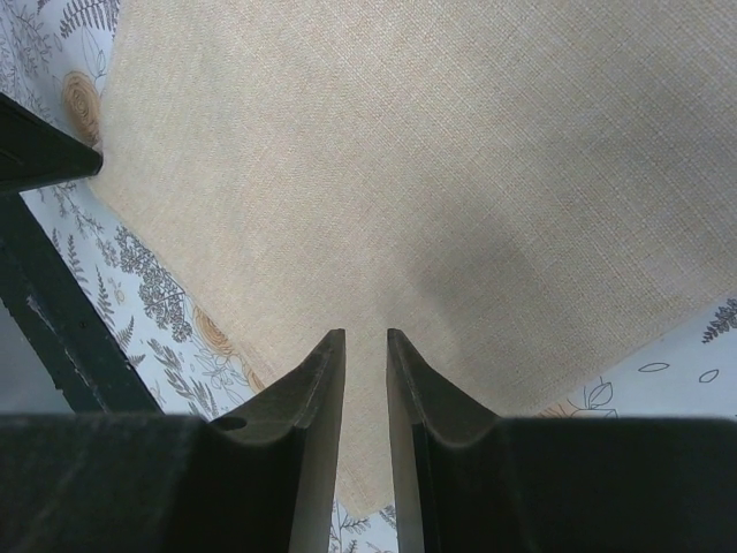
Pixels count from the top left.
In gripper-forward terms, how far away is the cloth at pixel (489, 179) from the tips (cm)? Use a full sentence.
The cloth at pixel (489, 179) lies ahead of the gripper tips, along the gripper axis, by 4.6 cm.
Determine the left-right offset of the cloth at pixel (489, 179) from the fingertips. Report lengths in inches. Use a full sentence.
The off-center distance of the cloth at pixel (489, 179) from the gripper centerline is 1.7 in to the right.
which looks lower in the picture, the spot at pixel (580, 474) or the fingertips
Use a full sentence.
In the picture, the spot at pixel (580, 474) appears lower than the fingertips.
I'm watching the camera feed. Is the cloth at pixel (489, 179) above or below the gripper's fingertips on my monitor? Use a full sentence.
The cloth at pixel (489, 179) appears above the gripper's fingertips in the frame.
